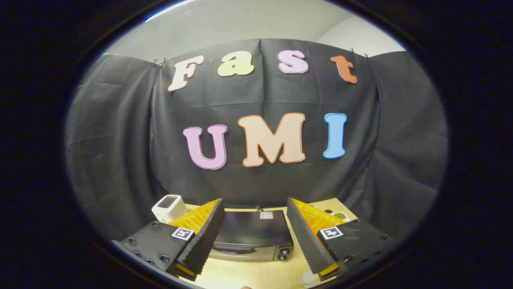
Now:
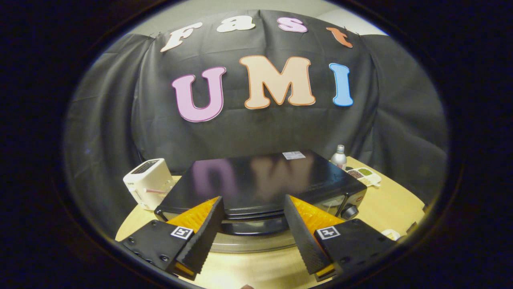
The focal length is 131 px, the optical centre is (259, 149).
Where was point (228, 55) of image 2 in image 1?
[228, 111]
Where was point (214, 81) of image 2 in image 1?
[217, 138]
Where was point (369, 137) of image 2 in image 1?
[360, 179]
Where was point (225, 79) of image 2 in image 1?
[227, 136]
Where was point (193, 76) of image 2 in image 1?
[200, 129]
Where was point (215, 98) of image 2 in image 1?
[219, 153]
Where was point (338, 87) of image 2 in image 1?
[331, 140]
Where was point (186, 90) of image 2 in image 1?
[195, 141]
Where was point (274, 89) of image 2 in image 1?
[267, 150]
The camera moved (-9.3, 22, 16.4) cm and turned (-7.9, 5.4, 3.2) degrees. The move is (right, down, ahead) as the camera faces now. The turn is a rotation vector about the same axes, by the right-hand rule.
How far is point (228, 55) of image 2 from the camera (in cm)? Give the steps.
Same point in image 1: (228, 111)
Lens distortion: too large to triangulate
Depth by eye: about 49.3 cm
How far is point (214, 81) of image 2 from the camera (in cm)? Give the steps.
Same point in image 1: (217, 138)
Lens distortion: too large to triangulate
Depth by eye: about 53.8 cm
